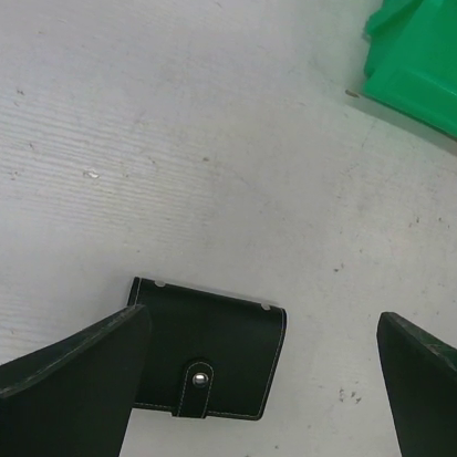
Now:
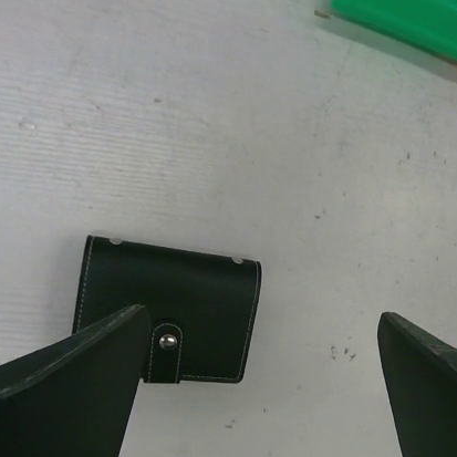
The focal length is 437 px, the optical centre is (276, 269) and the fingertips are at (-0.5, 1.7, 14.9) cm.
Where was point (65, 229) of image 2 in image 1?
[114, 270]
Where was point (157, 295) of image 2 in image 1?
[192, 336]
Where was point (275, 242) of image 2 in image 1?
[297, 291]
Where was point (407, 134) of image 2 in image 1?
[418, 201]
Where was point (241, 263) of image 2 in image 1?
[268, 309]
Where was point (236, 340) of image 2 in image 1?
[259, 380]
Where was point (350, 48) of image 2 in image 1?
[373, 123]
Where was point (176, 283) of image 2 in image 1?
[211, 325]
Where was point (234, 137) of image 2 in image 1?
[268, 195]
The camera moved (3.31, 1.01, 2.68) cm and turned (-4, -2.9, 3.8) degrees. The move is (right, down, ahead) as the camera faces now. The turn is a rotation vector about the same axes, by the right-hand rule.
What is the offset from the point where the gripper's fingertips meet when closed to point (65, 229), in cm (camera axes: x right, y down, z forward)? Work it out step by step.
Match in image 1: (114, 270)
Lens distortion: small
Corrected for the turn = (114, 270) rotated by (4, 2.9, -3.8) degrees = (138, 250)
Shift in x = 138 - 65 = 73 px
Pixels from centre = 138 - 276 = -138 px
Depth = (focal length * move right - pixels from centre * move ahead) / shift = (437 * 3.31 - (-138) * 2.68) / 73 = (1446.47 - (-369.84)) / 73 = 1816.31 / 73 = 24.9 cm
Right of the camera = (x - centre x) * depth / focal length = (65 - 276) * 24.9 / 437 = -12.0 cm
Down from the camera = (y - centre y) * depth / focal length = (229 - 269) * 24.9 / 437 = -2.3 cm
Offset = (right, down, depth) - fingertips = (-12.0, -2.3, 24.9) - (-0.5, 1.7, 14.9) = (-11.5, -4.0, 10.0) cm
Between the fingers? no
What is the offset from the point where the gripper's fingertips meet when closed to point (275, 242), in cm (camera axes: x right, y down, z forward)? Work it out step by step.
Match in image 1: (297, 291)
Lens distortion: small
Corrected for the turn = (297, 291) rotated by (4, 2.9, -3.8) degrees = (320, 258)
Shift in x = 320 - 275 = 45 px
Pixels from centre = 320 - 276 = 44 px
Depth = (focal length * move right - pixels from centre * move ahead) / shift = (437 * 3.31 - 44 * 2.68) / 45 = (1446.47 - 117.92) / 45 = 1328.55 / 45 = 29.5 cm
Right of the camera = (x - centre x) * depth / focal length = (275 - 276) * 29.5 / 437 = -0.1 cm
Down from the camera = (y - centre y) * depth / focal length = (242 - 269) * 29.5 / 437 = -1.8 cm
Offset = (right, down, depth) - fingertips = (-0.1, -1.8, 29.5) - (-0.5, 1.7, 14.9) = (0.4, -3.5, 14.6) cm
Between the fingers? no
